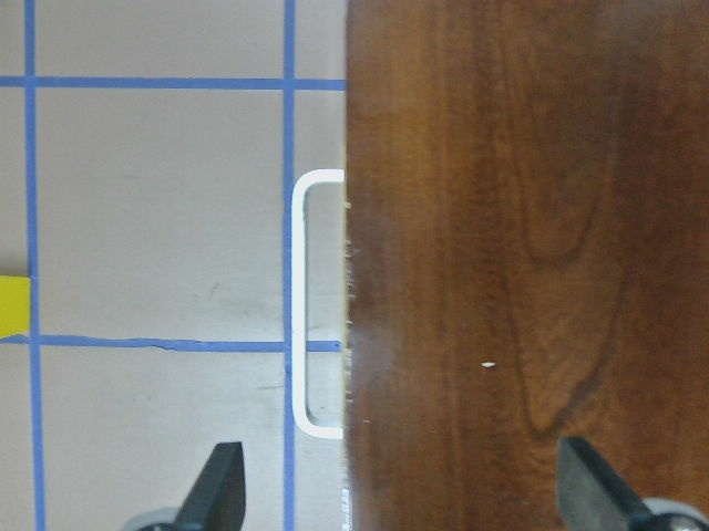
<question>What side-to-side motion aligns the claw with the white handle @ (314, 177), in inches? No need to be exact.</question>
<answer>2 inches left</answer>
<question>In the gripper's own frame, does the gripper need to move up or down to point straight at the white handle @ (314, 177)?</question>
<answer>up</answer>
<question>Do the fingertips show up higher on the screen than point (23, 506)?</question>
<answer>yes</answer>
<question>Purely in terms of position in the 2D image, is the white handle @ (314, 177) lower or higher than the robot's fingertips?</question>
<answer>higher</answer>
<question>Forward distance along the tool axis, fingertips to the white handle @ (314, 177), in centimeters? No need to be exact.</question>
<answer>about 33 centimeters</answer>
